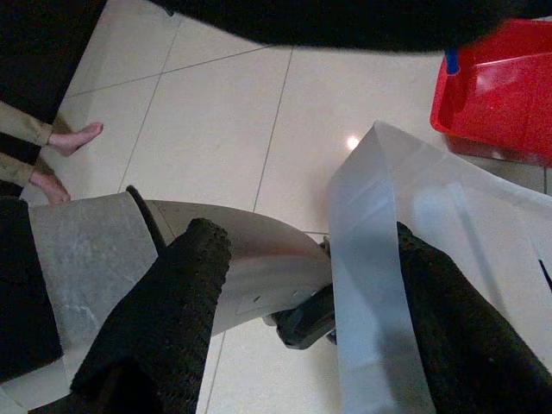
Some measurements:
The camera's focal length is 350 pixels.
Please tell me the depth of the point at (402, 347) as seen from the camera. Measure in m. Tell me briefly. 0.085m, roughly.
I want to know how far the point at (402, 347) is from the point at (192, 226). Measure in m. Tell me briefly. That's roughly 0.065m.
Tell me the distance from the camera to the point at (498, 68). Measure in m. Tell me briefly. Its depth is about 0.664m.
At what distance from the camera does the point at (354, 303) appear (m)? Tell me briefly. 0.102m from the camera.
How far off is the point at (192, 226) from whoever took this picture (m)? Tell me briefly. The point at (192, 226) sits about 0.103m away.
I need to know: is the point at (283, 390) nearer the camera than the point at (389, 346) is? No
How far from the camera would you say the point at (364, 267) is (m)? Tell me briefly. Around 0.100m.
